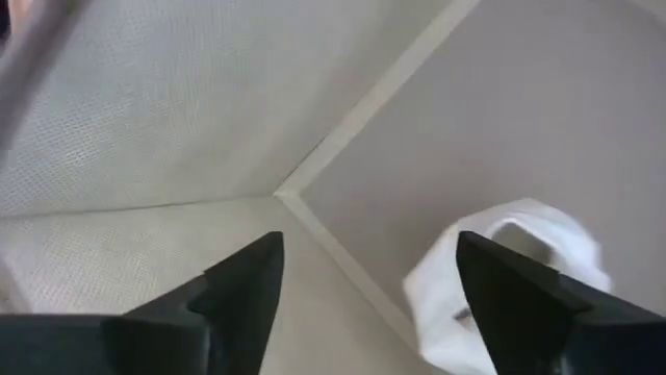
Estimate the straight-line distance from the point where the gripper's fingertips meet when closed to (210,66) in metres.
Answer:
0.10

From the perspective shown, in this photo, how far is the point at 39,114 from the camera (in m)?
0.11

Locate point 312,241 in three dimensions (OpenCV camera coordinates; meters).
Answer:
(-0.019, 0.043, 0.276)

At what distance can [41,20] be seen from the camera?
0.298ft

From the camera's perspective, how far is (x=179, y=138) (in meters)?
0.16

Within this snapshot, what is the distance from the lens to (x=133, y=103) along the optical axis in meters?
0.13

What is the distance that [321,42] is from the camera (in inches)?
7.15

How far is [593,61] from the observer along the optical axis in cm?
21.1

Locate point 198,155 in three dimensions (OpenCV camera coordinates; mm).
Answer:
(-74, -18, 179)

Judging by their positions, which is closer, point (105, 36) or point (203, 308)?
point (203, 308)

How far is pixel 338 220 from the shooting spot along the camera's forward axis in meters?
0.27

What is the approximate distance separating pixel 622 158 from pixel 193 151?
25.7 centimetres

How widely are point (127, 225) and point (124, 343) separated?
0.502 ft

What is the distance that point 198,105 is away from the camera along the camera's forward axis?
151mm

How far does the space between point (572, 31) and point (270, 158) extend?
0.22 meters

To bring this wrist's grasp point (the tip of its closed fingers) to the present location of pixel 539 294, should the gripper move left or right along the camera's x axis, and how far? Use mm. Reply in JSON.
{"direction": "right", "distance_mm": 30}

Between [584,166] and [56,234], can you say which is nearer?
[56,234]

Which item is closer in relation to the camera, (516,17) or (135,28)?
(135,28)

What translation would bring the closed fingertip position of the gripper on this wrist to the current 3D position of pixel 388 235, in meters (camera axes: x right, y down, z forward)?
(0.030, 0.018, 0.150)

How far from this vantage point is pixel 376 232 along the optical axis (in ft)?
0.86

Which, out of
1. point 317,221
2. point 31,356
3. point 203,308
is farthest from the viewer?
point 317,221

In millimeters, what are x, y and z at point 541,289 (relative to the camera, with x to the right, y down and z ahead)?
(41, 20, 66)

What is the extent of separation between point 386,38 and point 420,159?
3.48 inches

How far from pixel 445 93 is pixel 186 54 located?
7.00 inches

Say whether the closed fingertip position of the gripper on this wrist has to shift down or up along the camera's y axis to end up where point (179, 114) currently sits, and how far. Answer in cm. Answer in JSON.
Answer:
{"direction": "up", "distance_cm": 5.2}

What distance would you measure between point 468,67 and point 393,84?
0.05 meters

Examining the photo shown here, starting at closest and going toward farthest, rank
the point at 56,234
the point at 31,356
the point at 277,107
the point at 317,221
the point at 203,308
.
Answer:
the point at 31,356 → the point at 203,308 → the point at 56,234 → the point at 277,107 → the point at 317,221
